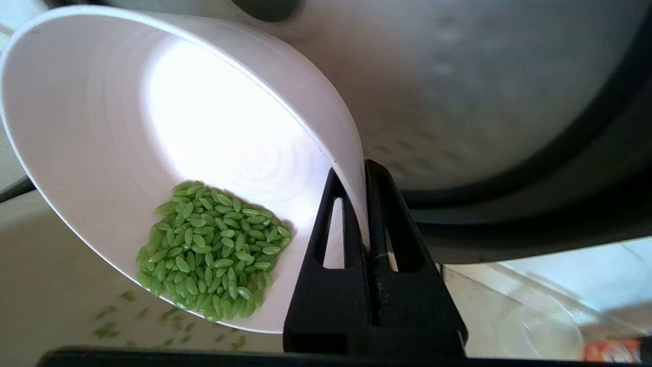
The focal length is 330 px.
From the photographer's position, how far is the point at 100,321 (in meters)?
0.250

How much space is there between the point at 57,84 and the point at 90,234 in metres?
0.057

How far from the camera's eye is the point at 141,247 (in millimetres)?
143

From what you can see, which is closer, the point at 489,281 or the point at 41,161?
the point at 41,161

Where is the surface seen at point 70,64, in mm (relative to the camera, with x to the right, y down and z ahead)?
(-81, -38, 103)

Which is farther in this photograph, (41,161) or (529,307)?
(529,307)

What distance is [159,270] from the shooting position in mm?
138

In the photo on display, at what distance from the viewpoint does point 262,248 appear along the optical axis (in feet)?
0.502

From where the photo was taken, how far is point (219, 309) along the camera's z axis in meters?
0.139

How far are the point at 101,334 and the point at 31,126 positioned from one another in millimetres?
214

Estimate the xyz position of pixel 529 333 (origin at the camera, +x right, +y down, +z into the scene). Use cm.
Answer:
(25.1, 18.5, 40.3)

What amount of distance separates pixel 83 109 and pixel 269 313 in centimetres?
10.7

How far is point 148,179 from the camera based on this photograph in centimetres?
14.7

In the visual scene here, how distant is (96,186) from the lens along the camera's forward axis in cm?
12.9

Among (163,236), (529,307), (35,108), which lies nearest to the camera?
(35,108)

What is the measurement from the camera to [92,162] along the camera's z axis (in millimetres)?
127

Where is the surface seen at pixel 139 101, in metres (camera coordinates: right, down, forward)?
(-0.077, -0.034, 0.134)

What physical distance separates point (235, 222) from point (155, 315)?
0.178 m

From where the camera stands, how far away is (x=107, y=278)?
0.792 ft

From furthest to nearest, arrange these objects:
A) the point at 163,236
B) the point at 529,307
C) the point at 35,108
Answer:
1. the point at 529,307
2. the point at 163,236
3. the point at 35,108

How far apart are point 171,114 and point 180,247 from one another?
0.190 ft

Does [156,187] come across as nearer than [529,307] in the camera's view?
Yes
